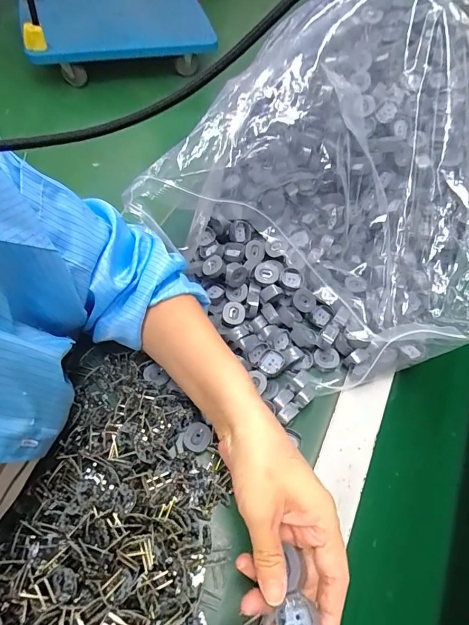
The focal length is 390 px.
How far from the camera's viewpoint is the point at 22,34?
1700 millimetres

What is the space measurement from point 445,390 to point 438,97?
357mm

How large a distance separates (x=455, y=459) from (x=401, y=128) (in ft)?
1.28

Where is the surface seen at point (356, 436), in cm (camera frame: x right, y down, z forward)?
(12.7, 12.8, 40.5)

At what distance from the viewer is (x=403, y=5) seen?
50.0 cm

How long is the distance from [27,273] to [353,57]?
17.85 inches

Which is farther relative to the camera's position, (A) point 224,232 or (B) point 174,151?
(A) point 224,232

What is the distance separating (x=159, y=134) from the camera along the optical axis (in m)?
1.33

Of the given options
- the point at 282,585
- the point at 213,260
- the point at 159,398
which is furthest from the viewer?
the point at 213,260

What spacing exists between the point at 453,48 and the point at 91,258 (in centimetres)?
52.0

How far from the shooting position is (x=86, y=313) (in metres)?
0.35

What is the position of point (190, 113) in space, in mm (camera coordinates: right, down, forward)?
(-138, -623, 1224)

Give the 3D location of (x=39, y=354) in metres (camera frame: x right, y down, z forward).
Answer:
(-0.138, 0.030, 0.276)

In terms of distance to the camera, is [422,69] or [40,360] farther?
[422,69]

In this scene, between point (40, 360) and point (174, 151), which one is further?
point (174, 151)

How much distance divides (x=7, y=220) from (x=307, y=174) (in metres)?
0.36

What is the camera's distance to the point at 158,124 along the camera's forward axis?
1.31m

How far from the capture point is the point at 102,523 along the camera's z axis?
331 mm

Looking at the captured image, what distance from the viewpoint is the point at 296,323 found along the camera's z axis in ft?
1.44

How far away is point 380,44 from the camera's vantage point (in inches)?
19.91

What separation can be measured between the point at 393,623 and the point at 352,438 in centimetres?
15.4

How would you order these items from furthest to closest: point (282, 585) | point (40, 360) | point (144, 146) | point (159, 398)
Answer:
point (144, 146)
point (159, 398)
point (40, 360)
point (282, 585)

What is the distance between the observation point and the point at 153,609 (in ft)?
1.00
